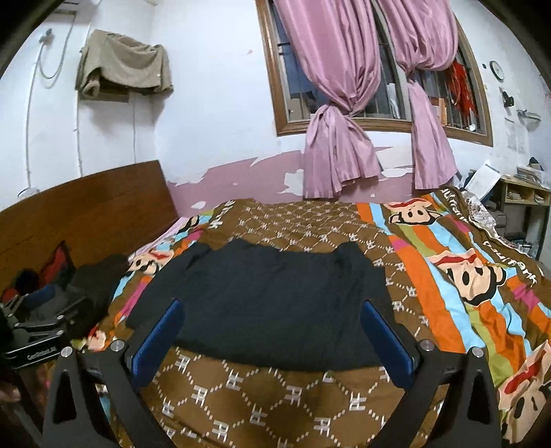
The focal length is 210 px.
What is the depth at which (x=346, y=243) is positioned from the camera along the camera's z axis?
0.482 meters

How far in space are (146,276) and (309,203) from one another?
0.914 m

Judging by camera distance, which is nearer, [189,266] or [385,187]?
[189,266]

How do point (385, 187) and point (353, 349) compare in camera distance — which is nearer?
point (353, 349)

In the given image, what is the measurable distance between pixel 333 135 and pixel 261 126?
0.451m

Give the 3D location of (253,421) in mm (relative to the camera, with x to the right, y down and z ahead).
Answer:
(-29, 283, 240)

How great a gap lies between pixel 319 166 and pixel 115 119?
4.356 ft

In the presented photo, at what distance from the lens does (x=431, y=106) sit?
863mm

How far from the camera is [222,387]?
0.938 ft

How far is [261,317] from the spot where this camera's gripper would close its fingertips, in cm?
22.6

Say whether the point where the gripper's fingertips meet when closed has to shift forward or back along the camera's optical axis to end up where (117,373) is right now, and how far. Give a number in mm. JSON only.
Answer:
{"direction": "back", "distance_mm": 81}

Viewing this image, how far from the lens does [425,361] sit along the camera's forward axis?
0.055 metres

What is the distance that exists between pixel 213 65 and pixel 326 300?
154.3 cm

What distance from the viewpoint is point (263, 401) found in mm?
266

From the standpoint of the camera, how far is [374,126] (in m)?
1.054

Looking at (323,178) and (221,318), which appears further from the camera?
(323,178)

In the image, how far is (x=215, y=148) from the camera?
128.1cm

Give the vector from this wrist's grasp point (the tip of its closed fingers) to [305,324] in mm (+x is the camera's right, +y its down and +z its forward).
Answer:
(52, 99, 188)

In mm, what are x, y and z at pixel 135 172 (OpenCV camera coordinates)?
(-844, -414, 1054)

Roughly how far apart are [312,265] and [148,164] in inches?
51.43

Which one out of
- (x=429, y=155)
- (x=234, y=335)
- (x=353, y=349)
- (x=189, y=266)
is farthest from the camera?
(x=429, y=155)

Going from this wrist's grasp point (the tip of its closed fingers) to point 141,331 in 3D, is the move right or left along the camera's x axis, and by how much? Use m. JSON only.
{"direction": "left", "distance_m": 0.059}

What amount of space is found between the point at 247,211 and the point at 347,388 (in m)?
0.914

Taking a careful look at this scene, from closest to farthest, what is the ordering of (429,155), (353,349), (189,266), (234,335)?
(353,349) < (234,335) < (189,266) < (429,155)

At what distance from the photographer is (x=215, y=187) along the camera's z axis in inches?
55.00

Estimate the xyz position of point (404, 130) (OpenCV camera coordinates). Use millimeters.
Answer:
(838, -693, 1016)

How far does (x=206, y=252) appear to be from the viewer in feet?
1.708
